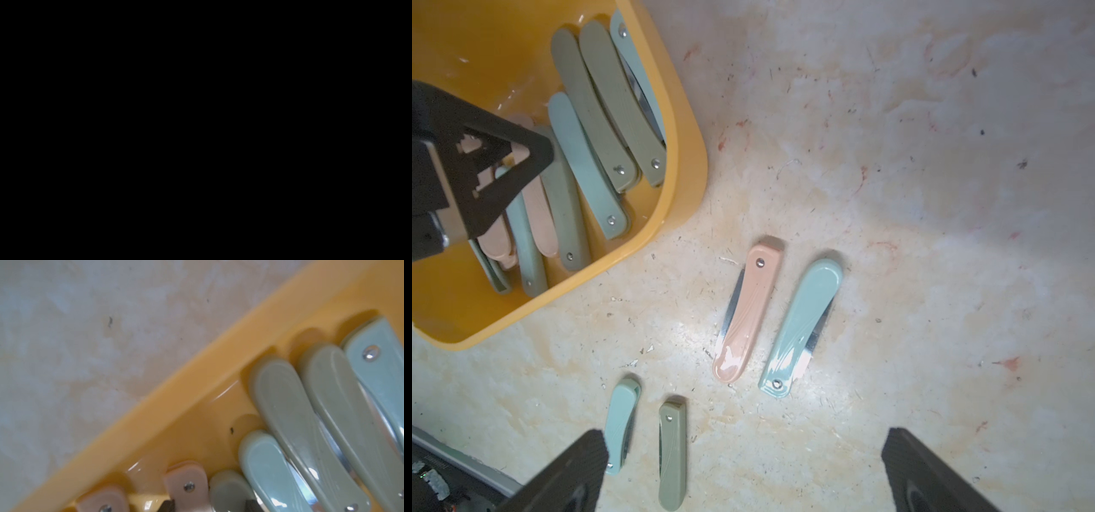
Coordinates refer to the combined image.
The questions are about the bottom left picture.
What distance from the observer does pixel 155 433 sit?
0.09m

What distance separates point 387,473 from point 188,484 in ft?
0.32

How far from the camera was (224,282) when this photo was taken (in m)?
0.09

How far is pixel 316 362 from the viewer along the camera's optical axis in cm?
8.3

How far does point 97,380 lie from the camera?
0.09 m

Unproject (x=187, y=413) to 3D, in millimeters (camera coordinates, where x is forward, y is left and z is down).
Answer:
(91, 7, 13)

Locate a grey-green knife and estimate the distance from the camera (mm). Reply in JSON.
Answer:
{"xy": [228, 491], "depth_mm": 87}

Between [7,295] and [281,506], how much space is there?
15.7 cm

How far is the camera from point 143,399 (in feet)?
0.30

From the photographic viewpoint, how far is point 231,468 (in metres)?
0.09

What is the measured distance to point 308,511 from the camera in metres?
0.09

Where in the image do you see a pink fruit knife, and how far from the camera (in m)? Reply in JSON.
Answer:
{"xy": [191, 511], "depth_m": 0.088}

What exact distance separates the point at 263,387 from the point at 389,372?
0.191 feet

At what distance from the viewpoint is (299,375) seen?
3.40 inches

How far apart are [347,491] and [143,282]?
136 millimetres

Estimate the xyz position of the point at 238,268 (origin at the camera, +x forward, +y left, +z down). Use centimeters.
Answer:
(8.6, -1.6, -4.9)

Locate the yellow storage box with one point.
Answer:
(219, 354)
